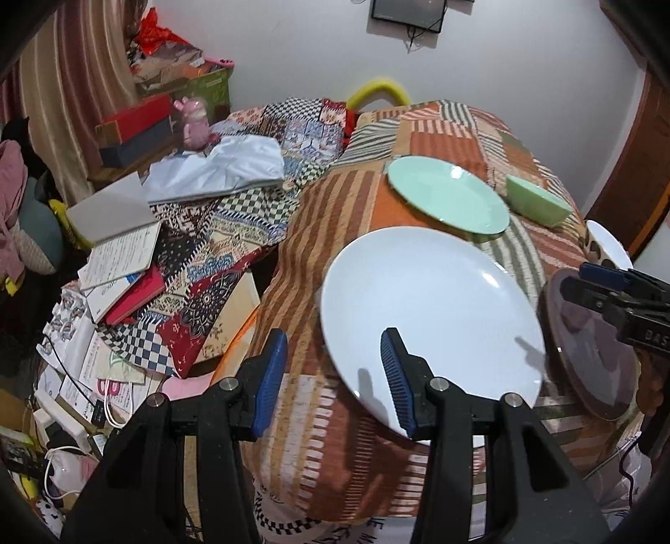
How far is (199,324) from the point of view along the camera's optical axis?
0.322 metres

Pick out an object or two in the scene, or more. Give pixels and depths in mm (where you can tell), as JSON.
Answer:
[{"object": "dark smoky glass plate", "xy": [595, 347]}, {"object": "pink toy", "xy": [195, 121], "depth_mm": 684}, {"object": "green bowl", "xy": [536, 201], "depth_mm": 297}, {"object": "yellow handle", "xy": [378, 86], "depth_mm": 1246}, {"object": "patchwork-covered table", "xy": [318, 234], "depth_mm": 268}, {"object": "grey bag", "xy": [218, 168], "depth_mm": 569}]

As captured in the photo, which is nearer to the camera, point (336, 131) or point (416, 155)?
point (416, 155)

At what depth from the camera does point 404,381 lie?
0.080m

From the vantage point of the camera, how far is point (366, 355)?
14.9 centimetres

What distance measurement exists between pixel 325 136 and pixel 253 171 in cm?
46.0

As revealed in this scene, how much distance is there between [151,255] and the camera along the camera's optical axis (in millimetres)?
392

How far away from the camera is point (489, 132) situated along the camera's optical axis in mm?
569

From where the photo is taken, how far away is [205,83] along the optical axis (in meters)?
1.001

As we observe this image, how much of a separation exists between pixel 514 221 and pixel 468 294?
0.193m

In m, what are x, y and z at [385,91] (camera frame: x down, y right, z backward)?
(-1.092, 0.305, -1.278)

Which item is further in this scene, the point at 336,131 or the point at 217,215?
the point at 336,131

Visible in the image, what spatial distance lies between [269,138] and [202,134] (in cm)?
25.7

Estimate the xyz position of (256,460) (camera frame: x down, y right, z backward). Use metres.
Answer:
(0.125, -0.052, -0.129)

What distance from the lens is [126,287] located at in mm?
350

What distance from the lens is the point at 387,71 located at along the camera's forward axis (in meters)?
1.183

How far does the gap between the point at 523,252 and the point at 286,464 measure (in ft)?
1.051

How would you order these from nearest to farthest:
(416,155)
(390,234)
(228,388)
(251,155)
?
(228,388) → (390,234) → (416,155) → (251,155)
